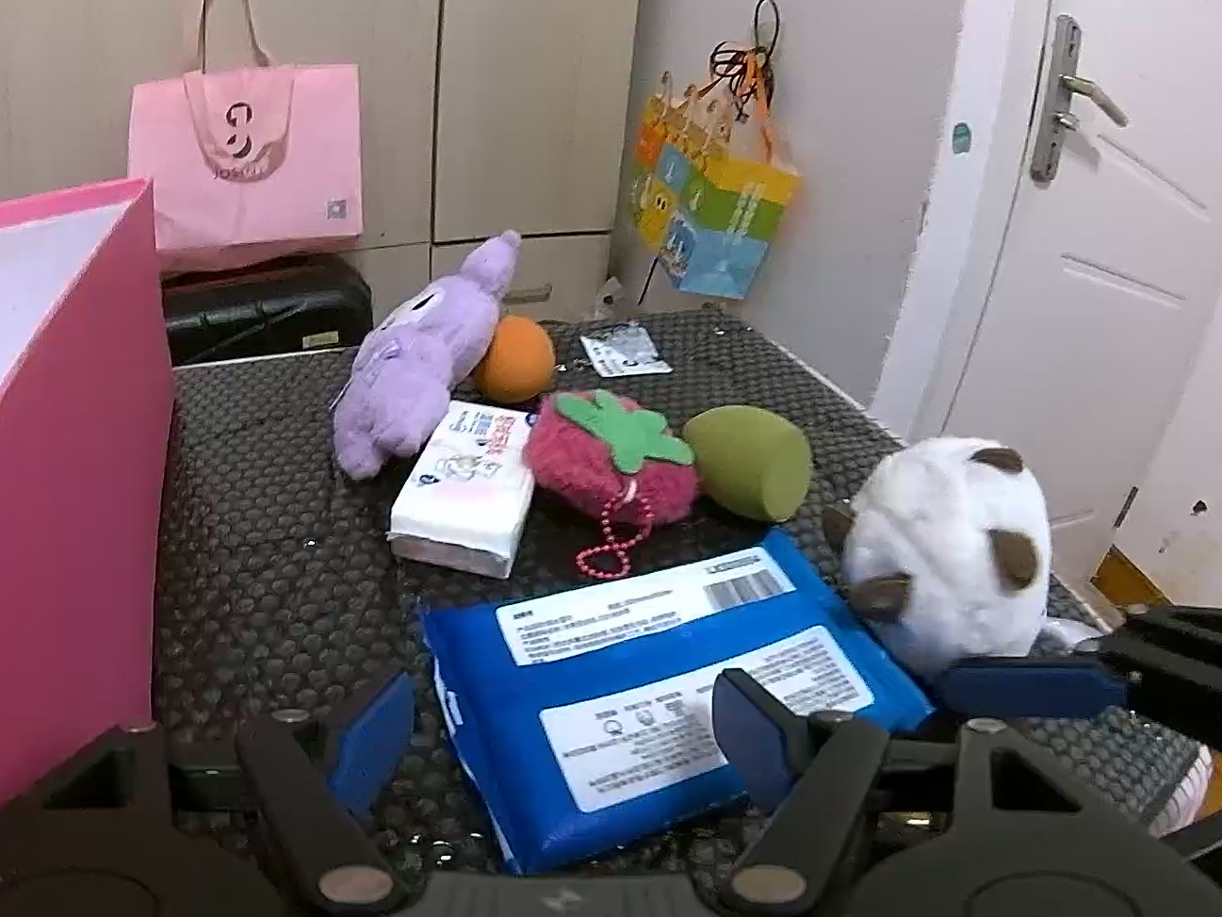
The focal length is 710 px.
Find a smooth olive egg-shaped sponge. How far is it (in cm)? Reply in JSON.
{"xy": [749, 451], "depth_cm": 24.9}
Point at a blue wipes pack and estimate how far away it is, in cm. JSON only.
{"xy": [577, 698], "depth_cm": 17.7}
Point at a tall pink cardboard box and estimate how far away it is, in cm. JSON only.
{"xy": [7, 328], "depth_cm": 25.5}
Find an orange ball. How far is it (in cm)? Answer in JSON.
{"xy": [513, 370], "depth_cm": 30.9}
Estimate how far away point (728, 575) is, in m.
0.215
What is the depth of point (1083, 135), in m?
0.597
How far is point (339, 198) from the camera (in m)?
0.813
